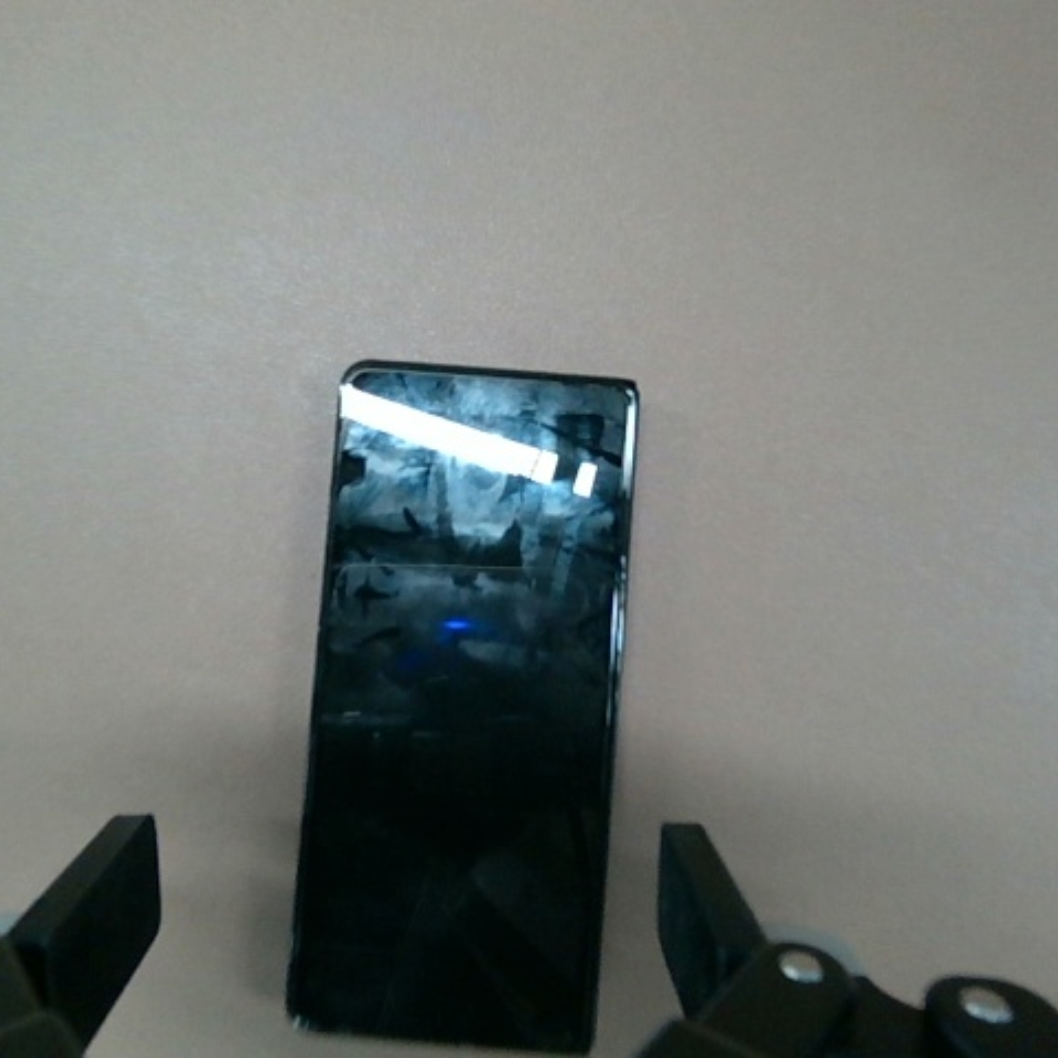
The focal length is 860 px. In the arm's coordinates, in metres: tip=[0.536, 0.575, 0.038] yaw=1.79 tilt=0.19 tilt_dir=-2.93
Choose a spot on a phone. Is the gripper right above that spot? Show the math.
Phone: at (468, 706)
Spot straight below the gripper: (423, 807)
Offset right in the picture ≈ 0.010 m
Offset up in the picture ≈ 0.022 m
Picture right, in the arm's axes = (cos(yaw), sin(yaw)) = (cos(1.79), sin(1.79)) = (-0.217, 0.976)
Picture up, in the arm's axes = (-sin(yaw), cos(yaw)) = (-0.976, -0.217)
Move = offset right × picture right + offset up × picture up = 0.010 × (-0.217, 0.976) + 0.022 × (-0.976, -0.217) = (-0.024, 0.005) m
Target = tip + move = (0.536, 0.575) + (-0.024, 0.005) = (0.512, 0.580) m
Distance to move = √((-0.024)² + 0.005²) = 0.025 m
Lined up (within 0.02 m)? 0.025 ≥ 0.02, so no
